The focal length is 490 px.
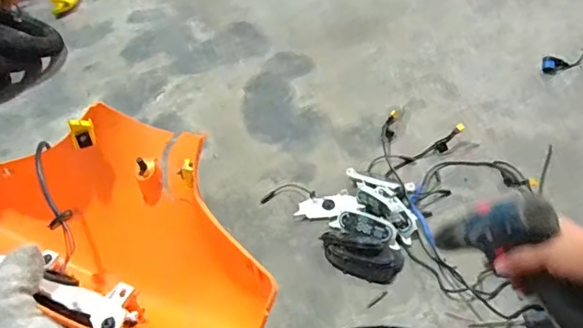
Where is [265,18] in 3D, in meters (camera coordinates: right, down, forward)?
(-0.086, -0.482, 1.612)

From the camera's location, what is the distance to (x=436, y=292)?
36.85 inches

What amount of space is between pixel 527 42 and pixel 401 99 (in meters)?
0.452

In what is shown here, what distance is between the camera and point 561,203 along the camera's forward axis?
104.0cm

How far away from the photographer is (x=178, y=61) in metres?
1.501

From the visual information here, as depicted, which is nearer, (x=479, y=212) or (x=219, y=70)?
(x=479, y=212)

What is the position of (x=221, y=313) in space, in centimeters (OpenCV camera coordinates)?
(-5.1, 10.8, 35.5)

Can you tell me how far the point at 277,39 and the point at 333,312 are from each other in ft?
3.054

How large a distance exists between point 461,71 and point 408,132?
0.923ft

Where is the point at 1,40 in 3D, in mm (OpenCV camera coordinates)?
(-898, -382, 1505)

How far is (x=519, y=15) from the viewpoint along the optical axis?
1531 millimetres

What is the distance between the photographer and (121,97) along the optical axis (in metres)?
1.400

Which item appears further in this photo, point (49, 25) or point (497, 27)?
point (49, 25)

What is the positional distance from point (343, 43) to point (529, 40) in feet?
1.784

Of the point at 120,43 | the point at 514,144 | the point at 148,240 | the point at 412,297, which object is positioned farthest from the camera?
the point at 120,43

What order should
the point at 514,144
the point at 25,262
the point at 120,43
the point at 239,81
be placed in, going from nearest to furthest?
1. the point at 25,262
2. the point at 514,144
3. the point at 239,81
4. the point at 120,43

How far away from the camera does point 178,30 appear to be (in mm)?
1626

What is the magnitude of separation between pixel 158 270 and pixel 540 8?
156.9cm

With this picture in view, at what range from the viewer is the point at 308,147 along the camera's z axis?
121.4 cm

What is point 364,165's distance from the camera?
3.795ft

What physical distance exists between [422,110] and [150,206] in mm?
989

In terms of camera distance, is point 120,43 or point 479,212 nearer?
point 479,212

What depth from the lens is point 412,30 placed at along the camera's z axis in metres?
1.508
